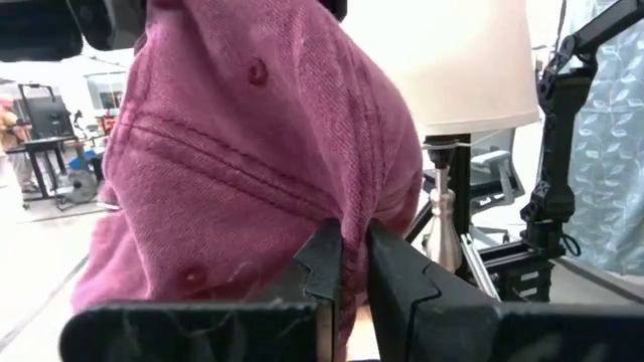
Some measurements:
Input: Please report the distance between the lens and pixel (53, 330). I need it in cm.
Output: 196.2 centimeters.
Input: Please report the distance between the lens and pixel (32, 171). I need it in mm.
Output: 4465 millimeters.
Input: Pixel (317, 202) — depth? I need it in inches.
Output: 4.9 inches.
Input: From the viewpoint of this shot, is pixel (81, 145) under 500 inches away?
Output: Yes.
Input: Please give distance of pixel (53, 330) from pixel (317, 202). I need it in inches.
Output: 103.1 inches.
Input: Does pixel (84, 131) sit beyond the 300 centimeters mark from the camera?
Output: Yes.
